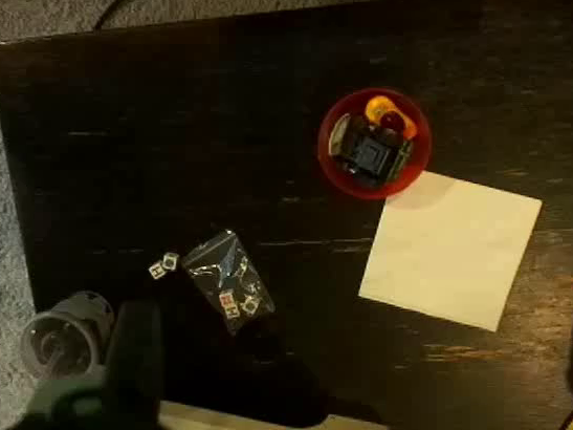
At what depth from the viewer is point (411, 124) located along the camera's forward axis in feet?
2.601

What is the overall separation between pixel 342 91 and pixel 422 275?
0.220m

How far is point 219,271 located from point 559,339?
0.380 meters

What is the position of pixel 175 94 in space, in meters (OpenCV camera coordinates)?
(-0.120, -0.128, 0.820)

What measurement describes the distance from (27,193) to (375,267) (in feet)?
1.330

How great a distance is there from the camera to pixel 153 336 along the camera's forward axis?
0.142 m

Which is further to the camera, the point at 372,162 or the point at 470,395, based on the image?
the point at 470,395

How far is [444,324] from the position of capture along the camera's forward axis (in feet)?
2.847

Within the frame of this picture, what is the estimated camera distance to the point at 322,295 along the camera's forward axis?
0.871 meters

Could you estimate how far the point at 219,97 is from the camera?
81.6 cm

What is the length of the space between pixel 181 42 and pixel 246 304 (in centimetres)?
30.0

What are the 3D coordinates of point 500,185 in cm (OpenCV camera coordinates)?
(21.9, -3.0, 81.7)

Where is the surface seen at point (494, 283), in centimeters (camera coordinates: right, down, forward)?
(22.4, 7.5, 85.1)

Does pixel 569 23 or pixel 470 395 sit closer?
pixel 569 23

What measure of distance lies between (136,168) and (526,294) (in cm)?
44.6

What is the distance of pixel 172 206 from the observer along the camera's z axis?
0.856 metres

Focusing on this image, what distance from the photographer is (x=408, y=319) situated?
871mm

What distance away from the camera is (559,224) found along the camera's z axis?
2.699 ft

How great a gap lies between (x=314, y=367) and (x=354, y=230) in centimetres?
17.5

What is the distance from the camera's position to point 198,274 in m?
0.874

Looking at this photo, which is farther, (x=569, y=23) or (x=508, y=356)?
(x=508, y=356)
